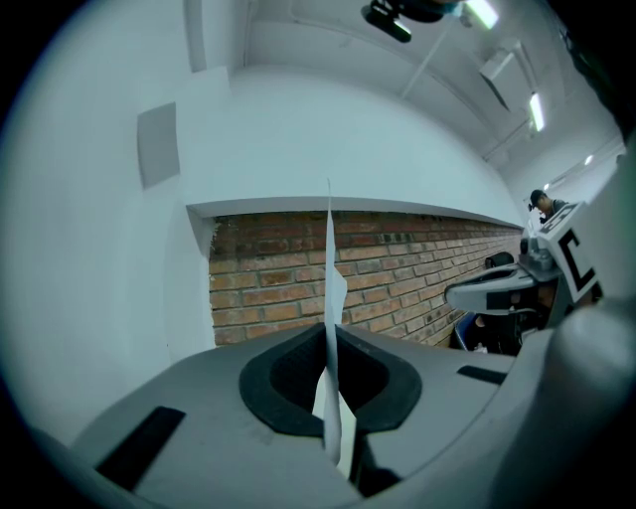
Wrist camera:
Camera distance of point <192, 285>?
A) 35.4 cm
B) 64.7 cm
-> A)
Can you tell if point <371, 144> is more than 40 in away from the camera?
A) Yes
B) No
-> B)
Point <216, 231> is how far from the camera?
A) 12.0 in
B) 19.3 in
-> B)
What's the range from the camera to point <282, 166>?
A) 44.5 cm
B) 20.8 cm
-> A)
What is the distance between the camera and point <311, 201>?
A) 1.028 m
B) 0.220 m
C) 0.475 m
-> C)
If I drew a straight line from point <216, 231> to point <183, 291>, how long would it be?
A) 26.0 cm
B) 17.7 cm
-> A)
